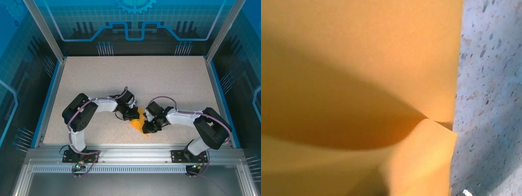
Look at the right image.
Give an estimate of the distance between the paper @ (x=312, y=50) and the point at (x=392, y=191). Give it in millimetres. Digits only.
58
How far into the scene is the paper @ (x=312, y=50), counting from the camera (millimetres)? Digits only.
51
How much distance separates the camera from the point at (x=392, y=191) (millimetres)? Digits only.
90
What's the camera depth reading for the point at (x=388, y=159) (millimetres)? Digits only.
81
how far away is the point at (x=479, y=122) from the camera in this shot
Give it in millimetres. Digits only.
119
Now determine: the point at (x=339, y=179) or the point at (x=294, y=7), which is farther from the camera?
point at (x=339, y=179)
